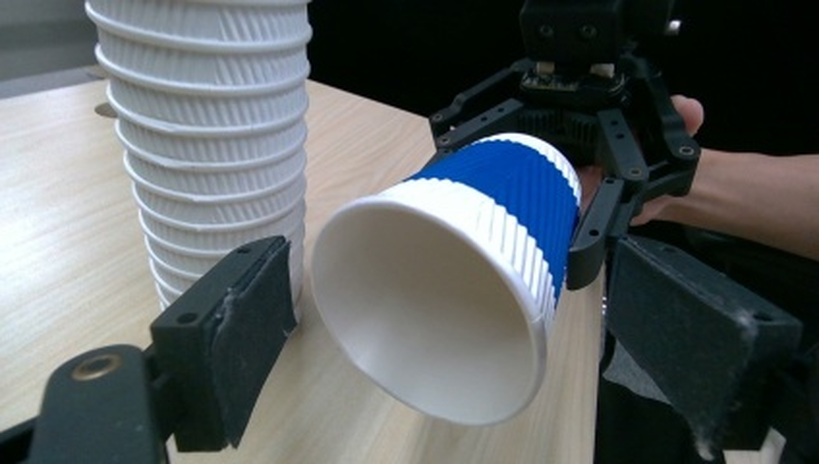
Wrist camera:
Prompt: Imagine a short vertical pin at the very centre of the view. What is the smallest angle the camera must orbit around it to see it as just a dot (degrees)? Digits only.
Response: 55

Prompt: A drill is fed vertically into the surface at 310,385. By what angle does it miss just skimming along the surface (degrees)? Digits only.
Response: 90

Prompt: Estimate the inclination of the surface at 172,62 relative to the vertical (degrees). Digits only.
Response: 4

